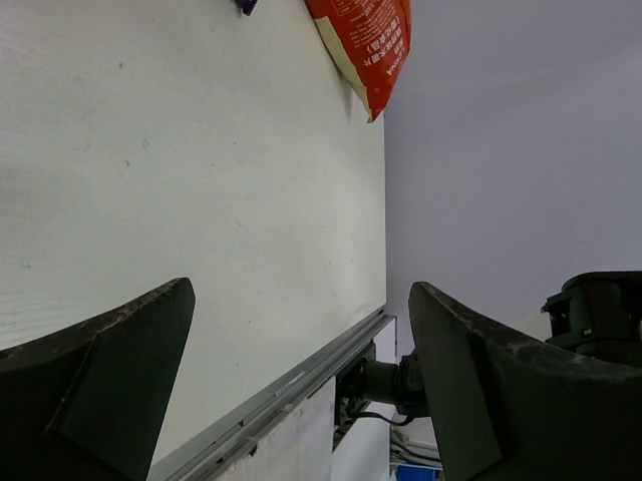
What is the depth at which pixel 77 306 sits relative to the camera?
0.654ft

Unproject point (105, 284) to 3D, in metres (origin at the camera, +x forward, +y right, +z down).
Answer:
(0.214, -0.114, 0.022)

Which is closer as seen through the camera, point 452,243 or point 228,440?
point 228,440

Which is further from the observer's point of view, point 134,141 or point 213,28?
point 213,28

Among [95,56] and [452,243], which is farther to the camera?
[452,243]

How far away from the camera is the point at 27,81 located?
0.580ft

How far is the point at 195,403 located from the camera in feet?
0.93

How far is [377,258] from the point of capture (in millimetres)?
778

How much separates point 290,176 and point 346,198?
188 mm

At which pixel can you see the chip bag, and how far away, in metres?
(368, 45), 0.501 metres

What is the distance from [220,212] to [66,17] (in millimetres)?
154

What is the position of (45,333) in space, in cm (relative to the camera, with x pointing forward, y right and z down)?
(18.4, -12.7, 4.2)

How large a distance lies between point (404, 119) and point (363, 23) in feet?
1.36

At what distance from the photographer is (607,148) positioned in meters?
0.73

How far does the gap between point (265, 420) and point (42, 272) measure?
0.27 m

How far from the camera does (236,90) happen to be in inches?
12.95

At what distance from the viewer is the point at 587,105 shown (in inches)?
29.11

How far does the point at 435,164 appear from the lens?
84.6 centimetres
